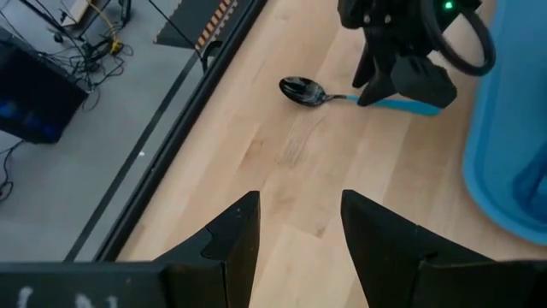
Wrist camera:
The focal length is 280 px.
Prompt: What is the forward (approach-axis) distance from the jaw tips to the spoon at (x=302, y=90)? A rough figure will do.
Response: 11 inches

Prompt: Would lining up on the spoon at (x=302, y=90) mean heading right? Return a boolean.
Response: true

